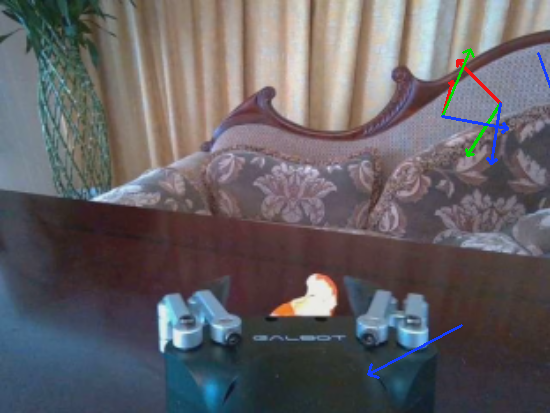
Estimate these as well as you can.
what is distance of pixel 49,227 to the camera Pixel 49,227 sits about 0.38m away.
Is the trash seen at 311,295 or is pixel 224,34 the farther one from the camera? That's pixel 224,34.
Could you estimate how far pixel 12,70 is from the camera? That's 2.18m.
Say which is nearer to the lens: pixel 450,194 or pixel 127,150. Pixel 450,194 is nearer.
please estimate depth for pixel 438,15 It's 1.60m away.
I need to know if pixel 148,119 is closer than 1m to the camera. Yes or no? no
